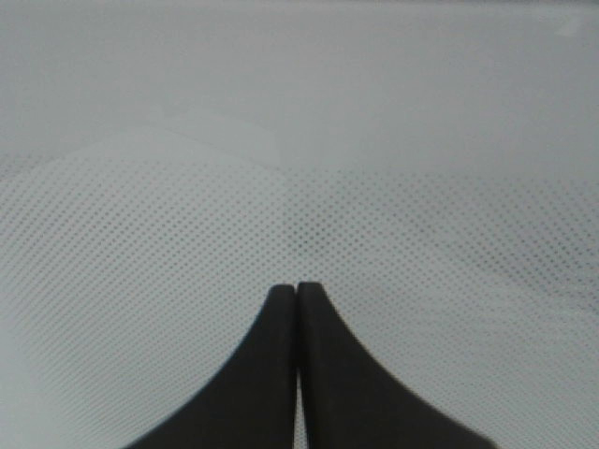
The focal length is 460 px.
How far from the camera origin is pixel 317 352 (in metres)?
0.084

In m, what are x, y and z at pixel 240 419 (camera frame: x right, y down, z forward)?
(-0.008, 0.030, 0.065)

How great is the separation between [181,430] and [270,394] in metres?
0.015

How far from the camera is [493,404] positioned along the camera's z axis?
9.54 inches

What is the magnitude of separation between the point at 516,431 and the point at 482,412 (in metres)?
0.022

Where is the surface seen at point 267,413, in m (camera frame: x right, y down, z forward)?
(-0.004, 0.030, 0.066)

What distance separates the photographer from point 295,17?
195mm

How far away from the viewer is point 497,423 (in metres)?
0.246

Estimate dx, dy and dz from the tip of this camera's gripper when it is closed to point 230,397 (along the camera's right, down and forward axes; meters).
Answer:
(-0.010, -0.002, -0.050)

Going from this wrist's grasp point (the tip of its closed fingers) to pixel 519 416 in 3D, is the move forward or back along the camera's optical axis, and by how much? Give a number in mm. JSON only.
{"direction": "forward", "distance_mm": 123}

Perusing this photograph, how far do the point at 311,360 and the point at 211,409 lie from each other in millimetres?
21

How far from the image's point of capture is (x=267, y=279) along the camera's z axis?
23.0 cm

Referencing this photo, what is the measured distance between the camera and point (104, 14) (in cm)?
20.1

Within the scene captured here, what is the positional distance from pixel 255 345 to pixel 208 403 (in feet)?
0.062

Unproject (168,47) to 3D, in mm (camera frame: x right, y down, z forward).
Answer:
(-56, -68, 202)

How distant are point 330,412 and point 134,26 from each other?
0.615 ft

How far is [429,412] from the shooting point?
0.066 meters

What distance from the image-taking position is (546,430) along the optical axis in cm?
24.5

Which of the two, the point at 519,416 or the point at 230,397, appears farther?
the point at 519,416

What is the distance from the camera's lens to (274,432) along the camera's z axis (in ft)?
0.200

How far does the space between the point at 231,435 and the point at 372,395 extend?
2.2 cm
